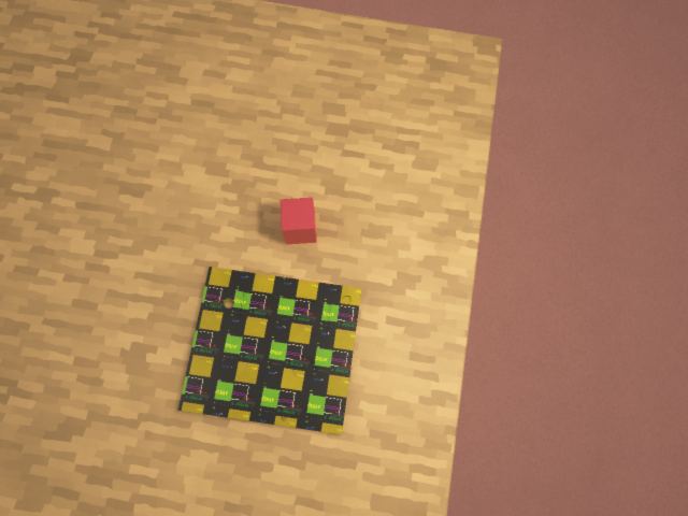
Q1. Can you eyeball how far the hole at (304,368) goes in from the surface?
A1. 3 mm

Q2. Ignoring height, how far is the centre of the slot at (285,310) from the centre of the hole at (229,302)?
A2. 72 mm

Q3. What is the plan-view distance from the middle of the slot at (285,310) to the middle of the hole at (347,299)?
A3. 78 mm

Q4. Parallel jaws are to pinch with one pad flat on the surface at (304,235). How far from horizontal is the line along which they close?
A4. 0 degrees

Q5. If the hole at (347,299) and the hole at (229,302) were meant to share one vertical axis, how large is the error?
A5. 148 mm

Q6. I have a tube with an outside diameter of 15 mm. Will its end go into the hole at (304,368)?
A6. Yes

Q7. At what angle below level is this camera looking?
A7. 75 degrees

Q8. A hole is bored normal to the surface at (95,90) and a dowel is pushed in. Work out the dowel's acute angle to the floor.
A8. 90 degrees

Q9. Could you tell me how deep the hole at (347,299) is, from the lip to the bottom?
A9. 4 mm

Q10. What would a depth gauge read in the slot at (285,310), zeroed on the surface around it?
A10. 3 mm

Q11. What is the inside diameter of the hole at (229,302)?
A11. 13 mm

